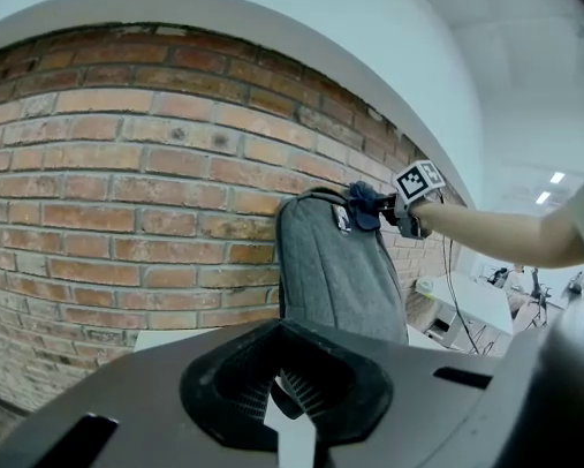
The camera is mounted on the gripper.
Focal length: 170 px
Input: Report the depth value at the point at <144, 166>.
Output: 0.248 metres
Input: Can you tell how far the point at <347, 322> is from the camera?
Output: 0.234 metres
Input: How far away does the point at <418, 282> sit from the point where this was shot?
Output: 0.888 metres
Input: Report the point-to-point distance between the point at <144, 166> and the point at <347, 322>.
Output: 0.439 metres
Input: Estimate the distance between the camera and the point at <222, 285>.
Output: 0.373 metres
Input: Camera-to-point at <328, 163> range?
Output: 0.446 metres
Input: Measure how far the point at <156, 206> and the point at <181, 164> are from each other.
Output: 0.096 metres
Input: What's the length of the vector from the point at <418, 282> to the point at <328, 163>?
Output: 0.913 metres
